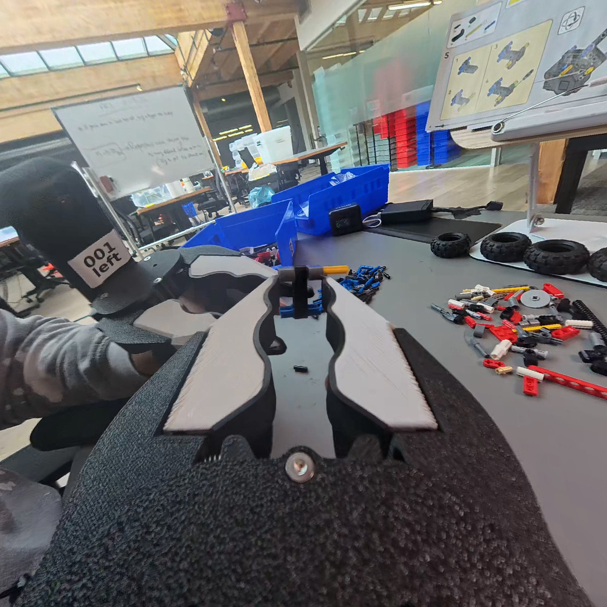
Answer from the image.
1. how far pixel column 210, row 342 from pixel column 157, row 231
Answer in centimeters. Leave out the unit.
351.0
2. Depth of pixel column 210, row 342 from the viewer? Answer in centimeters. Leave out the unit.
8.9
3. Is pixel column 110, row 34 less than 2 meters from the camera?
no
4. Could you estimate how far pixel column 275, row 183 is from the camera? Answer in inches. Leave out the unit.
127.6
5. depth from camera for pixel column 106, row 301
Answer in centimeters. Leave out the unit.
18.3
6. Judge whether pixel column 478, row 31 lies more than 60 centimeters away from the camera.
no
